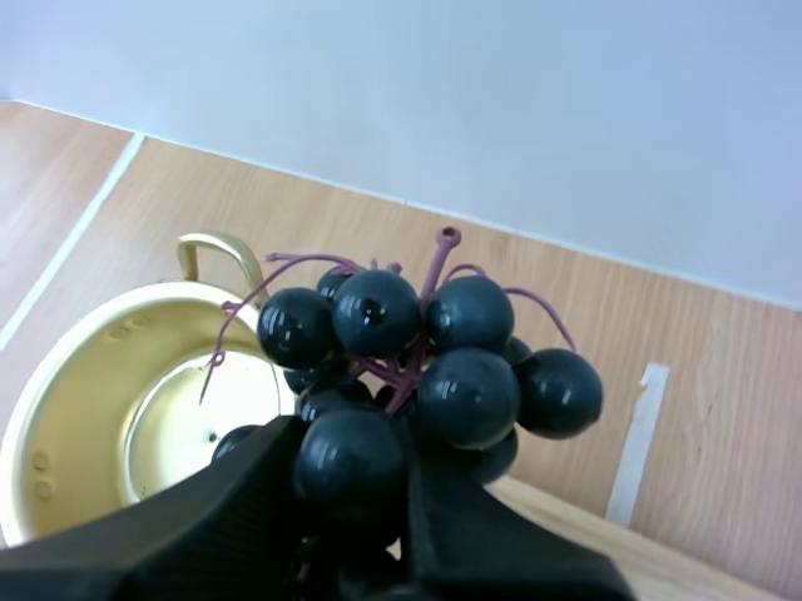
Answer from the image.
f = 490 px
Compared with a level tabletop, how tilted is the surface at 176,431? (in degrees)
4°
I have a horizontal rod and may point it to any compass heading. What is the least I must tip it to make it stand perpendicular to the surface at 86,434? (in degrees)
7°
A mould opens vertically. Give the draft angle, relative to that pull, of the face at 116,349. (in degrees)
3°
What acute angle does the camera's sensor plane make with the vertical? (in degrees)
65°
